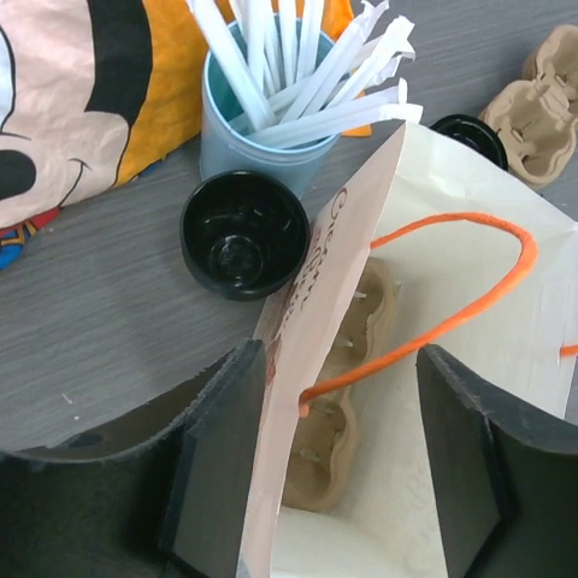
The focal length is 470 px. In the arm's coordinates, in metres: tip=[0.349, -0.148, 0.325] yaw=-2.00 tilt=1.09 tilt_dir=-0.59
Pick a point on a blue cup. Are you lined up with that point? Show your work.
Blue cup: at (226, 151)
Spot straight below the gripper: (306, 357)
Error right in the image ≈ -0.031 m
Error up in the image ≈ 0.151 m
Image right, in the arm's axes = (cos(yaw), sin(yaw)) = (cos(-2.00), sin(-2.00)) = (-0.416, -0.909)
Image up, in the arm's axes = (-sin(yaw), cos(yaw)) = (0.909, -0.416)
Move = error right × image right + error up × image up = -0.031 × (-0.416, -0.909) + 0.151 × (0.909, -0.416) = (0.150, -0.035) m
New position = tip + move = (0.349, -0.148) + (0.150, -0.035) = (0.499, -0.183) m
Distance to move = √(0.150² + (-0.035)²) = 0.154 m
Lined up (within 0.02 m)? 0.154 ≥ 0.02, so no
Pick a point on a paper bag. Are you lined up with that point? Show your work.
Paper bag: at (379, 532)
Spot straight below the gripper: (306, 357)
Error right in the image ≈ 0.086 m
Error up in the image ≈ -0.115 m
Image right, in the arm's axes = (cos(yaw), sin(yaw)) = (cos(-2.00), sin(-2.00)) = (-0.416, -0.909)
Image up, in the arm's axes = (-sin(yaw), cos(yaw)) = (0.909, -0.416)
Move = error right × image right + error up × image up = 0.086 × (-0.416, -0.909) + (-0.115) × (0.909, -0.416) = (-0.140, -0.030) m
New position = tip + move = (0.349, -0.148) + (-0.140, -0.030) = (0.209, -0.178) m
Distance to move = √((-0.140)² + (-0.030)²) = 0.143 m
Lined up (within 0.02 m)? 0.143 ≥ 0.02, so no
